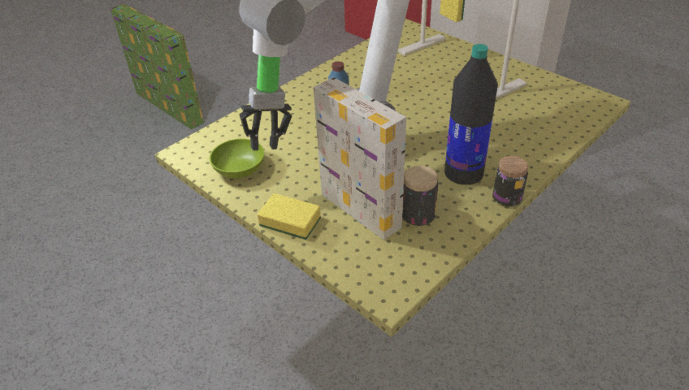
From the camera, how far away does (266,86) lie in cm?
113.3

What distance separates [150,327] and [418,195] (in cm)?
135.0

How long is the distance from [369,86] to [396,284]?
45.2 cm

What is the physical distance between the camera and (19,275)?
7.620 feet

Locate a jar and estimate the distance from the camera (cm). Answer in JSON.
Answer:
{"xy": [419, 195], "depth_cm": 116.4}

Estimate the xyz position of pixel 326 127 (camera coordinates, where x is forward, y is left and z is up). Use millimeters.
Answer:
(1162, 36, 131)

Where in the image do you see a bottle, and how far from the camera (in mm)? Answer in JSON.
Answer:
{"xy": [470, 119], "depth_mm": 1202}

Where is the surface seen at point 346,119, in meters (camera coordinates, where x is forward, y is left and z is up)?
(1.095, -0.004, 0.138)

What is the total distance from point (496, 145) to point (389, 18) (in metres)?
0.415

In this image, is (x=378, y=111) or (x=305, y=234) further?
(x=305, y=234)

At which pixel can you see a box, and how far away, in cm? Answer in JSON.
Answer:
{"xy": [361, 155], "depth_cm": 111.5}

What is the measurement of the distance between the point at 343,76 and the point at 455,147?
384mm

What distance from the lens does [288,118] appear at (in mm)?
1193

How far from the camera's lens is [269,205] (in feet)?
4.064

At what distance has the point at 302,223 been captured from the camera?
47.07 inches

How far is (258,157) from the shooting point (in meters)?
1.390

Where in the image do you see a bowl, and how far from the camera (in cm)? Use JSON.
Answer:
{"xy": [236, 158], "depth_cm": 140.8}

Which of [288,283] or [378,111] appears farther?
[288,283]

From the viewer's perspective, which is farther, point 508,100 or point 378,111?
point 508,100

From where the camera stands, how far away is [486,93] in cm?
116.4

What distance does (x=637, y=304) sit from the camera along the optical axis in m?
2.120
